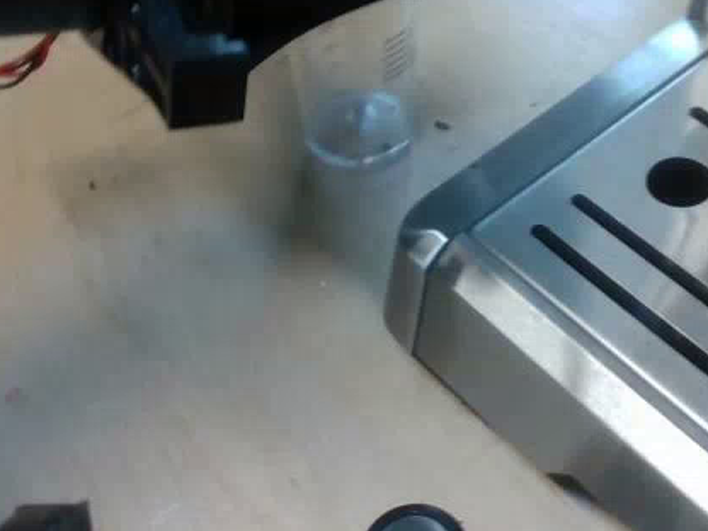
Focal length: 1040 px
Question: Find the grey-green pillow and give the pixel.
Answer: no grey-green pillow in view

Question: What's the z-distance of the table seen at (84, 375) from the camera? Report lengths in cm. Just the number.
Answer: 34.7

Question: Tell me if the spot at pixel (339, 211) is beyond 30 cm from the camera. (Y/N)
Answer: Y

